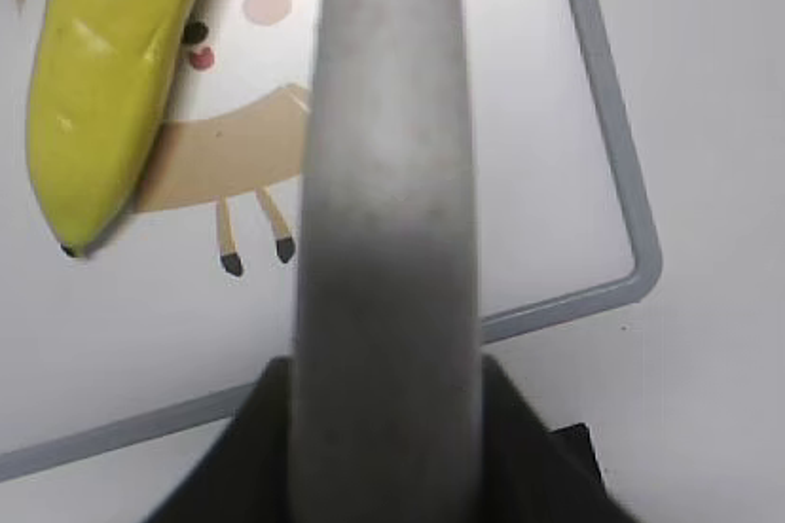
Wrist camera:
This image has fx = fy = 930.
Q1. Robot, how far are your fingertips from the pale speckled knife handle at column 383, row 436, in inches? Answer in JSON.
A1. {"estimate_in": 1.7}

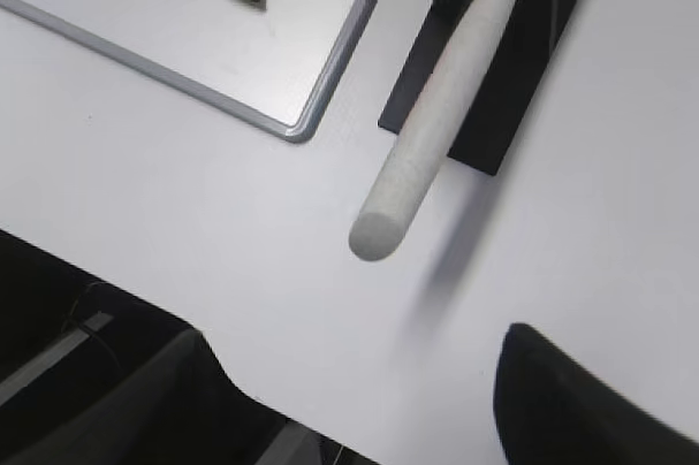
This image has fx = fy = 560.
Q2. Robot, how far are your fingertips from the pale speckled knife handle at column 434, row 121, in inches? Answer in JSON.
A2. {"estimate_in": 4.2}

